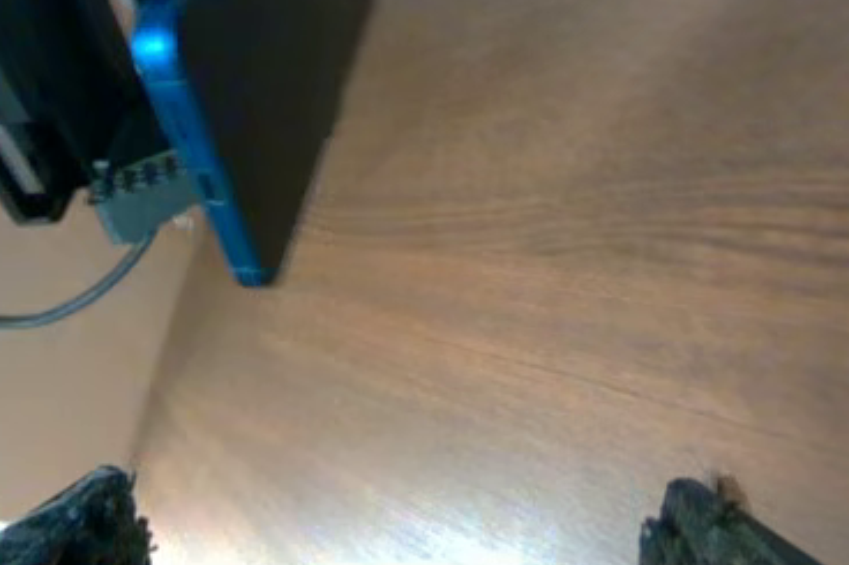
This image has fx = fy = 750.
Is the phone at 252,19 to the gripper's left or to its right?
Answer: For the phone at 252,19, it's left.
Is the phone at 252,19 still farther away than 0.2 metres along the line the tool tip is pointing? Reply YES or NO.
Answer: NO.
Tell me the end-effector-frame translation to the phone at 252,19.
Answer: It's 0.034 metres left, 0.046 metres up and 0.102 metres forward.
